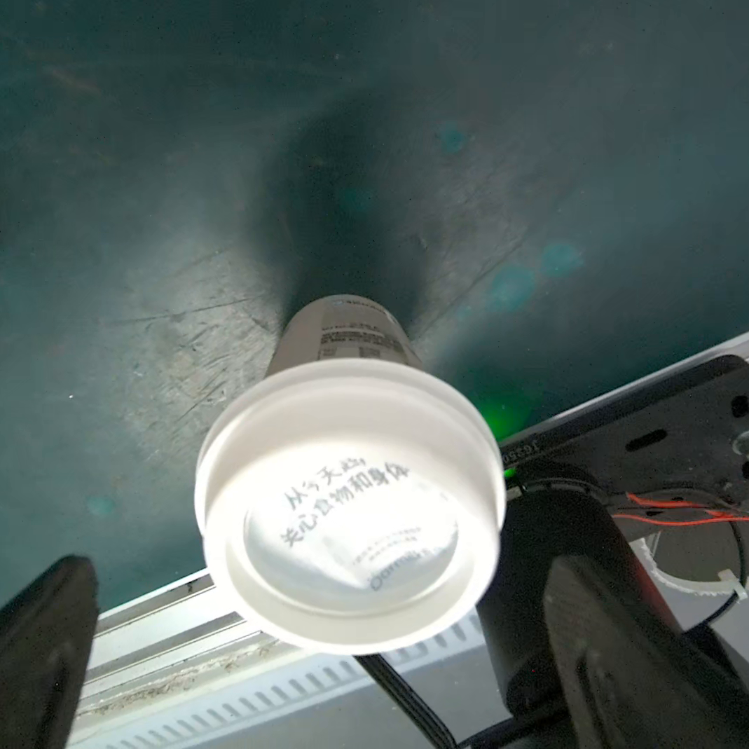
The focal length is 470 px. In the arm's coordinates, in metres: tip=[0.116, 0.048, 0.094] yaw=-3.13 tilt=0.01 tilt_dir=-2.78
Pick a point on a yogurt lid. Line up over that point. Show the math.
Yogurt lid: at (347, 520)
Where the gripper would land: (314, 357)
Offset right in the picture ~ 0.006 m
Offset up in the picture ~ 0.011 m (as if seen from straight overhead; perspective puts the point's pixel below the landing spot)
Picture right, in the arm's axes = (cos(yaw), sin(yaw)) = (cos(-3.13), sin(-3.13)) = (-1.000, -0.012)
Picture up, in the arm's axes = (-sin(yaw), cos(yaw)) = (0.012, -1.000)
Move = offset right * picture right + offset up * picture up = 0.006 * (-1.000, -0.012) + 0.011 * (0.012, -1.000) = (-0.006, -0.011) m
New position = tip + move = (0.116, 0.048) + (-0.006, -0.011) = (0.110, 0.037) m
Length of the move = sqrt((-0.006)**2 + (-0.011)**2) = 0.013 m
Lined up before moving (within 0.02 m)? 0.013 < 0.02, so yes
